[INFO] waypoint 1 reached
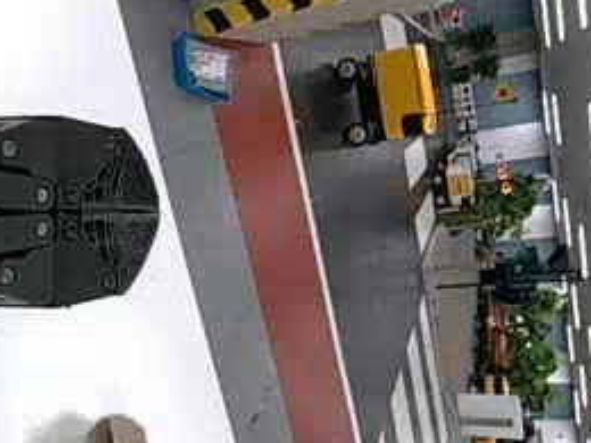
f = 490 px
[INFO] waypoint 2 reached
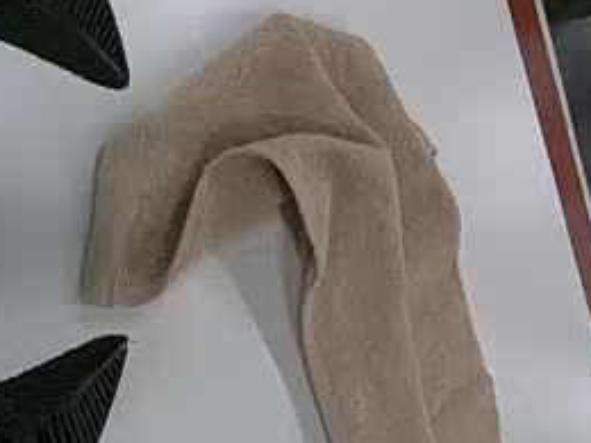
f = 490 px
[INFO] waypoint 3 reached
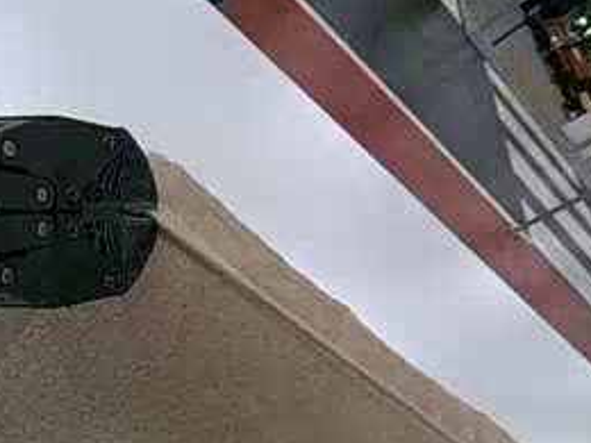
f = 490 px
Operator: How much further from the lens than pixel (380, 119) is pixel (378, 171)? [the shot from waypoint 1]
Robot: 1.00 m
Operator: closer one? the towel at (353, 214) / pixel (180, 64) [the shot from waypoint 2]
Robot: Pixel (180, 64)
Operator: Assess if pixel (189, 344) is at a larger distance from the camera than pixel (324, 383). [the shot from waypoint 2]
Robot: No
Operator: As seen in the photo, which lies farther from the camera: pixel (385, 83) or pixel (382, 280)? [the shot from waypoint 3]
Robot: Pixel (385, 83)
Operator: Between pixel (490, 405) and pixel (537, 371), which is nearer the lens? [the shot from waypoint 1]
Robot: Pixel (490, 405)
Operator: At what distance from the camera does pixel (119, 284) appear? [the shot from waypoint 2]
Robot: 0.24 m
